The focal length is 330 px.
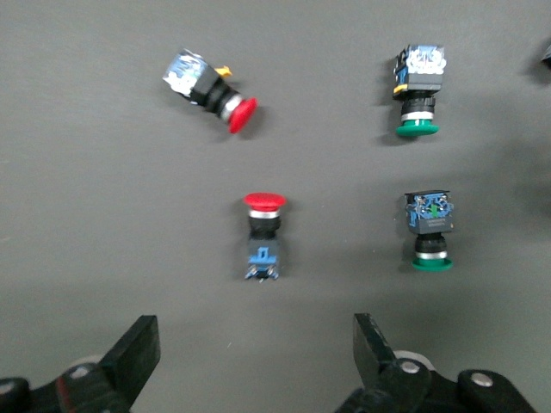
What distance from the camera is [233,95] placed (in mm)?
292

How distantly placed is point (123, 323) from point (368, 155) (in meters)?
0.308

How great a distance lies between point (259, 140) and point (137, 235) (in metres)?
0.155

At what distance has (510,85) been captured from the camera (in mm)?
332

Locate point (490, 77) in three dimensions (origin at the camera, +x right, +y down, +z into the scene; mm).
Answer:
(211, -133, 329)

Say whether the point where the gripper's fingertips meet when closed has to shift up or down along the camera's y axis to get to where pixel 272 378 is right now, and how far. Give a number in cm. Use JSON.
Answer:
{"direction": "down", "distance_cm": 12.4}

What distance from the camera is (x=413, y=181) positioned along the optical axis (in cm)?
34.2

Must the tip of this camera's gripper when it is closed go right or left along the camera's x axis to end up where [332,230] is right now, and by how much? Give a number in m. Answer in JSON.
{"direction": "right", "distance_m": 0.067}

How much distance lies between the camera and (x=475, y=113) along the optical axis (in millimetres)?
334

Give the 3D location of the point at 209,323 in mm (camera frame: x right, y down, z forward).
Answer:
(-73, 121, 354)

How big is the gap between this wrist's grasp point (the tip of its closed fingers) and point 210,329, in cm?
21.1

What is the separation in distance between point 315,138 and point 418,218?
0.126 meters

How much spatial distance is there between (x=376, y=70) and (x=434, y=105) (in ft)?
0.212

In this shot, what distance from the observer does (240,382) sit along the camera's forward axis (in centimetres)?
36.7

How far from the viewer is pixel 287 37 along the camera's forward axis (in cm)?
31.4

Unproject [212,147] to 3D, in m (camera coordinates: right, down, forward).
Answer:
(-0.065, -0.061, 0.327)

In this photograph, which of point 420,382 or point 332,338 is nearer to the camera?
point 420,382

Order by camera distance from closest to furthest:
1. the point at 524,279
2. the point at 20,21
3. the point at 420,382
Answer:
the point at 420,382 < the point at 20,21 < the point at 524,279

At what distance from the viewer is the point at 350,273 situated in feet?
1.158

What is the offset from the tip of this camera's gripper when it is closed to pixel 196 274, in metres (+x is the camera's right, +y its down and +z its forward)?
(-0.074, 0.005, 0.181)

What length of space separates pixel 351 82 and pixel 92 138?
25.6 centimetres

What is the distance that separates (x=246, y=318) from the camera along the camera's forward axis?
35.6cm

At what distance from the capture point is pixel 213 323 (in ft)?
1.164

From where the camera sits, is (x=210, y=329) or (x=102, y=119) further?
(x=210, y=329)

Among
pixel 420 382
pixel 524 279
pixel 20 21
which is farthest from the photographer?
pixel 524 279

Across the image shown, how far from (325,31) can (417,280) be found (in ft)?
0.892
